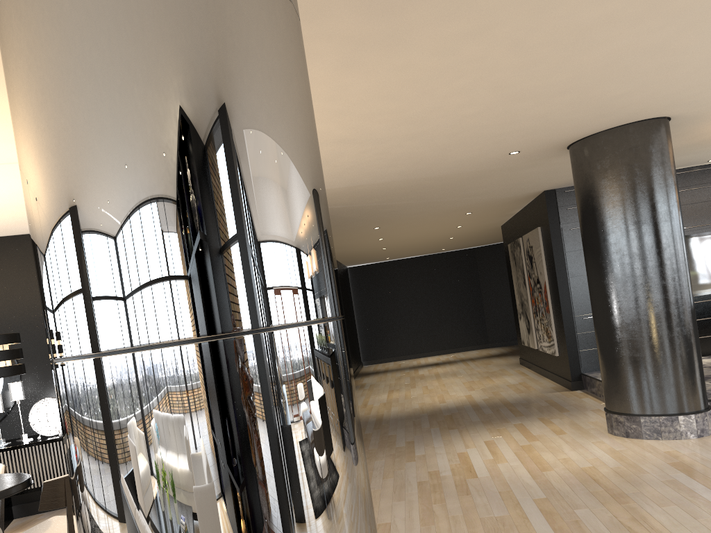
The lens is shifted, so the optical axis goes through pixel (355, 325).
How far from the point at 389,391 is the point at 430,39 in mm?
8468

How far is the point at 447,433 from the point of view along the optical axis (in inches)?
270

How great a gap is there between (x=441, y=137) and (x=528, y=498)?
278 cm

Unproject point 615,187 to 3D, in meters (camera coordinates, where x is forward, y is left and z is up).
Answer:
(5.33, -2.26, 1.20)

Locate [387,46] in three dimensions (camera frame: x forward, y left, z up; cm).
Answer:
(295, -15, 134)

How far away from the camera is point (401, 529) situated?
4125 millimetres

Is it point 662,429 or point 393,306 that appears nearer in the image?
point 662,429

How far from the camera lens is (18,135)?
1019 millimetres

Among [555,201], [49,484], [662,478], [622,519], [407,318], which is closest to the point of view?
[49,484]

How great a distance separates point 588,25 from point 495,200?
547 centimetres

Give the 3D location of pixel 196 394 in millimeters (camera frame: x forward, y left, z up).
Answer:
(883, 229, -100)

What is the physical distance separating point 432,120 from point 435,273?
487 inches

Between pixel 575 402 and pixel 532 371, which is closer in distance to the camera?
pixel 575 402

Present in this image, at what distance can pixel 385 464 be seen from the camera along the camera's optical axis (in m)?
5.89

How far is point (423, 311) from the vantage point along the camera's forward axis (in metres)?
16.6

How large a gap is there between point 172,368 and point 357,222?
7.89 meters

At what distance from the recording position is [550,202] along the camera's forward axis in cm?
823

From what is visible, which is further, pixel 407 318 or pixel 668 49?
pixel 407 318

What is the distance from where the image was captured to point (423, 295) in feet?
54.4

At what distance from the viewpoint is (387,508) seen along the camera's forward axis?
4602 mm

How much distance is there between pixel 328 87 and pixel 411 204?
4.47 m

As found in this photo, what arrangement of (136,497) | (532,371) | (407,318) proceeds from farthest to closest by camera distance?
(407,318)
(532,371)
(136,497)

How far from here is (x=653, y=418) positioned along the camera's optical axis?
17.5 ft
